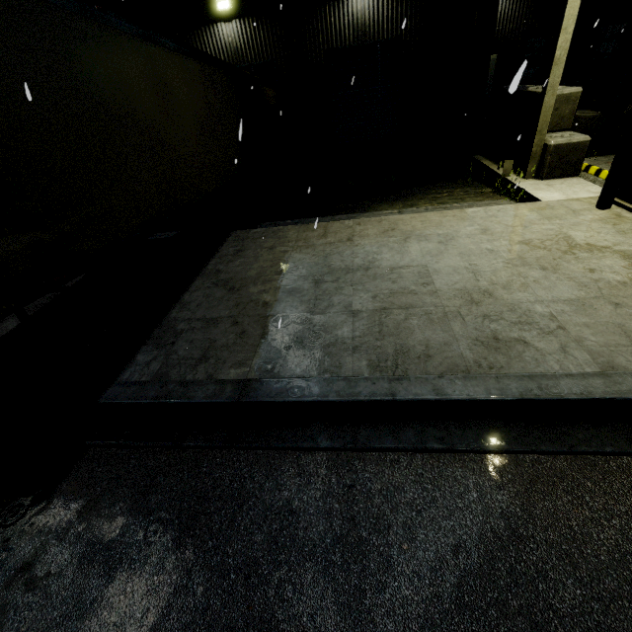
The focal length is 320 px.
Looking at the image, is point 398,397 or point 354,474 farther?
point 398,397

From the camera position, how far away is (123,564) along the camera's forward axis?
2596 millimetres

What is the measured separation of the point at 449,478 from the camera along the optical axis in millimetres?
2801

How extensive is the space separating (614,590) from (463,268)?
13.1ft

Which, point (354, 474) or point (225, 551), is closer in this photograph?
point (225, 551)

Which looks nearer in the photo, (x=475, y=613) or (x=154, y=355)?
(x=475, y=613)

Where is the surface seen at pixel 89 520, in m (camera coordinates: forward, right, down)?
(2.92, -2.09, 1.89)

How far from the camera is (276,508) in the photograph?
9.16 ft

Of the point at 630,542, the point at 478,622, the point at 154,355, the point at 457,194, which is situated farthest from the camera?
the point at 457,194

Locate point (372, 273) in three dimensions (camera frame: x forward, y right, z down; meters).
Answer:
(5.36, 0.96, -0.73)

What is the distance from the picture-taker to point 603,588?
6.94ft

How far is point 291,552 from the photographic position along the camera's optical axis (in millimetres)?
2510

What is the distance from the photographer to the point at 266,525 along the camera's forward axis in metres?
2.69

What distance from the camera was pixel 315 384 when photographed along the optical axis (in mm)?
3500

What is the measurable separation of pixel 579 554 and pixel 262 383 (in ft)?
9.83

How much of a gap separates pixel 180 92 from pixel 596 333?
7.64 meters

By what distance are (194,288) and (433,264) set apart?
13.9ft

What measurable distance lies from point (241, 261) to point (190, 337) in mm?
2384

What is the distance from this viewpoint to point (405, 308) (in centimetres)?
445

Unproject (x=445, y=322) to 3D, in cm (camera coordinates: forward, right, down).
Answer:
(409, 168, 8)

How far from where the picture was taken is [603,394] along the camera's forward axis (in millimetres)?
2941

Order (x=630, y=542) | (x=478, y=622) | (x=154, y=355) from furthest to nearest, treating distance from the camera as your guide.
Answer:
(x=154, y=355) > (x=630, y=542) > (x=478, y=622)

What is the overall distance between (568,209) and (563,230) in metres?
1.12
